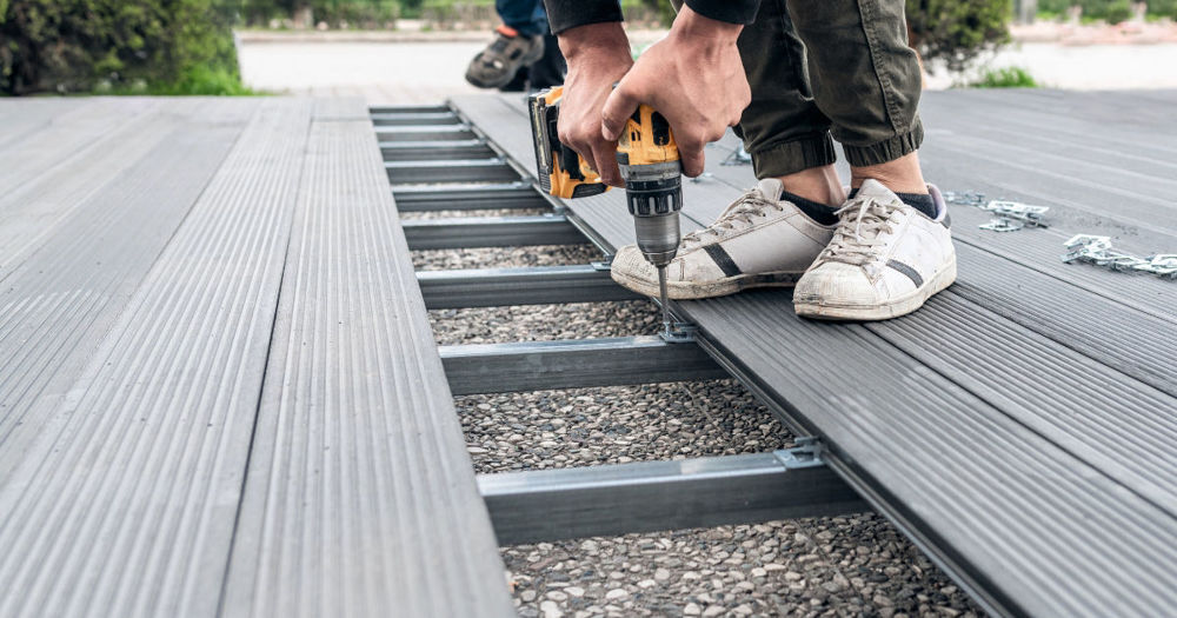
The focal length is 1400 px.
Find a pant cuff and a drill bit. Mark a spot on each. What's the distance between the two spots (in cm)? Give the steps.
Pant cuff: pixel (793, 155), depth ≈ 171.8 cm
Drill bit: pixel (664, 299), depth ≈ 158.6 cm
Gap across the image ≈ 24.3 cm
Depth gap = 171.8 − 158.6 = 13.2 cm
Straight-line distance = √(gap across the image² + depth gap²) = √(24.3² + 13.2²) = 27.7 cm
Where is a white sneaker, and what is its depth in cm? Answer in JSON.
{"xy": [735, 251], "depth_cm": 165.4}
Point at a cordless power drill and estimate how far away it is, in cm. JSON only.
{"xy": [636, 168], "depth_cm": 146.1}
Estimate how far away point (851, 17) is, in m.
1.572
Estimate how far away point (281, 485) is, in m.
1.206
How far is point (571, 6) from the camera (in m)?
1.518
